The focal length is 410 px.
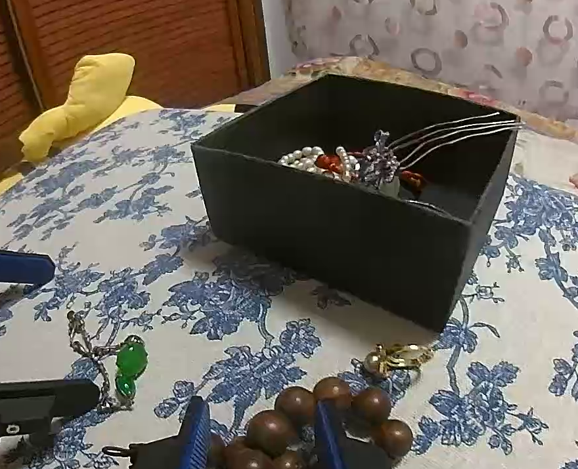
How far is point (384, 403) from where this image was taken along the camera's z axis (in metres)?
0.122

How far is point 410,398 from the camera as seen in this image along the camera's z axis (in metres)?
0.135

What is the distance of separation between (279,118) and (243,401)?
15.9 centimetres

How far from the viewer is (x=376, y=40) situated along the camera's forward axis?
1.919 meters

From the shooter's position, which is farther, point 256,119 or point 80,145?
point 80,145

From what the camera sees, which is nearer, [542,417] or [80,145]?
[542,417]

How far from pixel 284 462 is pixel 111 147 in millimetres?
331

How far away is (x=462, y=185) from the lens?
0.234m

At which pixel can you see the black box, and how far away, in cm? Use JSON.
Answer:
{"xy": [356, 236], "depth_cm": 15.4}

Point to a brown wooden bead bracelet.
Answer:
(265, 456)

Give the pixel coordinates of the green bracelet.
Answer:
(131, 361)

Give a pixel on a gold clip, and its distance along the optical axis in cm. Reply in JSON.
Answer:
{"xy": [396, 357], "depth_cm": 14.7}

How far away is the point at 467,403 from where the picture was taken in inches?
5.11

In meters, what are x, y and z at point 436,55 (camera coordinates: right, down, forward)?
(0.732, -0.922, 1.797)

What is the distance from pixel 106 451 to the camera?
0.406 feet

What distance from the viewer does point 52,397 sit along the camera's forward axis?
12.1cm

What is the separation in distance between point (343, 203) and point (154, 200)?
0.511ft

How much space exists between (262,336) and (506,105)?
1331 mm

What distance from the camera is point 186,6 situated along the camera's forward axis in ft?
3.355

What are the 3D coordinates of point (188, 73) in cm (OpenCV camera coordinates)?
(-28.6, -49.2, 111.7)

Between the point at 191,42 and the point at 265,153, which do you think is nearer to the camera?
the point at 265,153
